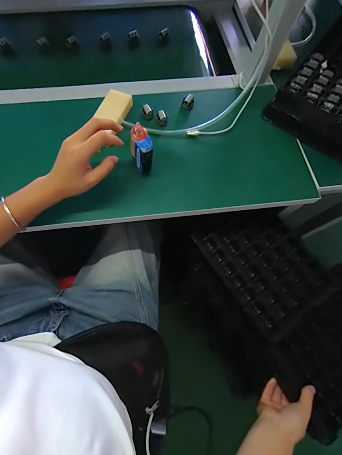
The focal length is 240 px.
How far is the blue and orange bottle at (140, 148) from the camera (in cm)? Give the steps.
Opposite edges: (141, 125), (141, 174)
True size ≈ 8.8 cm
Size in pixels = 174 - 125 = 49 px
Depth = focal length · true size / size in pixels = 240 · 8.8 / 49 = 43.1 cm
